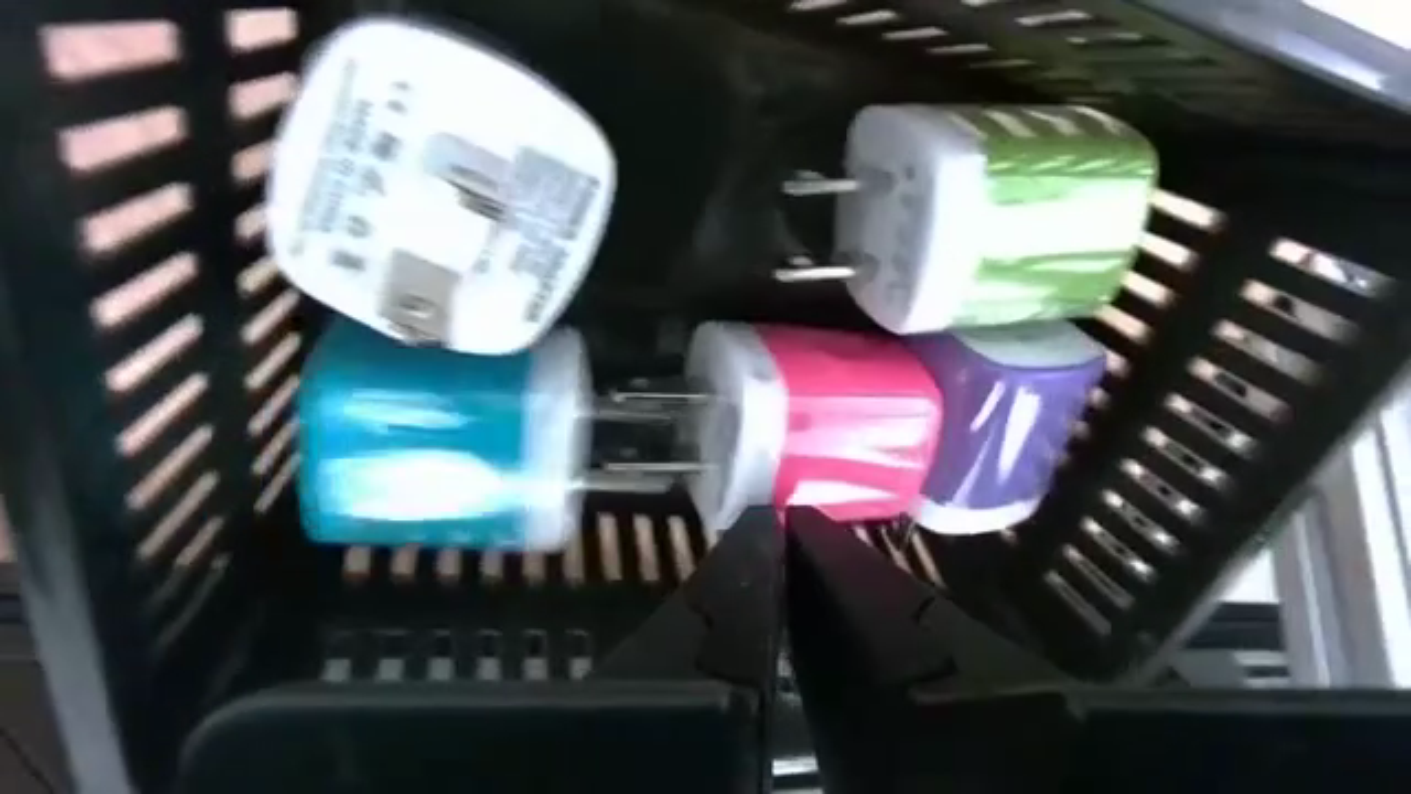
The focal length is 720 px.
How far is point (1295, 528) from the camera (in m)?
0.148
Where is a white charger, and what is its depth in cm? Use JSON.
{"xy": [442, 188], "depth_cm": 7.2}
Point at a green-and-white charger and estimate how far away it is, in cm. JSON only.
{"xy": [995, 210], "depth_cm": 9.6}
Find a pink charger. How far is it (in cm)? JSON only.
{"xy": [805, 431], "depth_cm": 10.8}
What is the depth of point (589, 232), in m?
0.078
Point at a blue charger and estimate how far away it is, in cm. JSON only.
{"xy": [431, 442], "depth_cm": 9.3}
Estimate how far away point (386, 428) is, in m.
0.091
